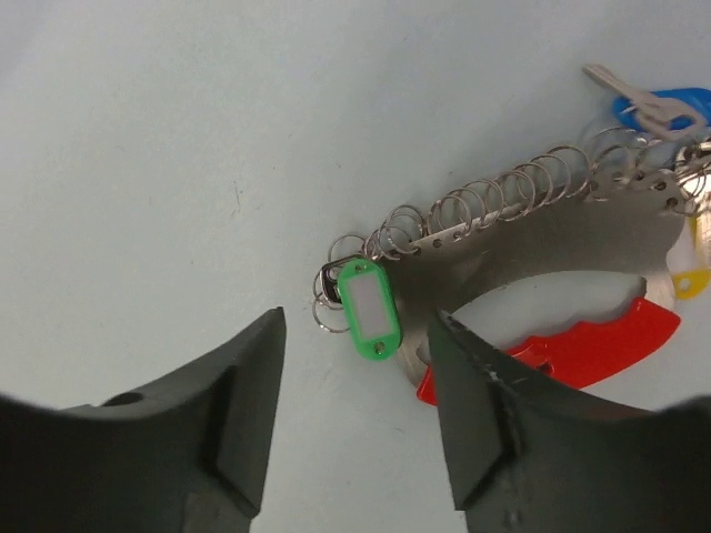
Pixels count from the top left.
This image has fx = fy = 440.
The left-right offset of the green-headed key near x=369, y=309 with respect to the end effector is 5 millimeters right.
Compared with the jaws, the blue-headed key near x=661, y=108 is off to the right.
